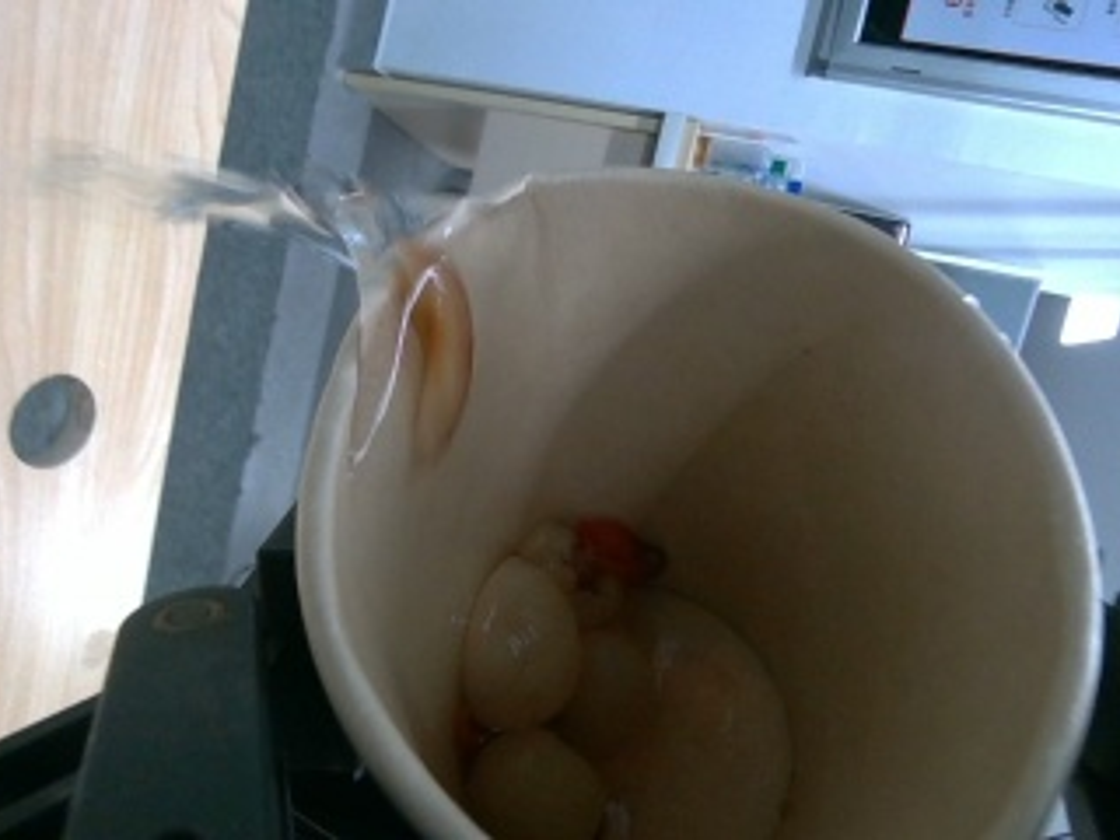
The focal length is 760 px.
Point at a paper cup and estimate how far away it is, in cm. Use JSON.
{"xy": [750, 390], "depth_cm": 11.6}
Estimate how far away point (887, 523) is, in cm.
9.5
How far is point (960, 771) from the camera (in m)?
0.070
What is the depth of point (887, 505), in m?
0.095
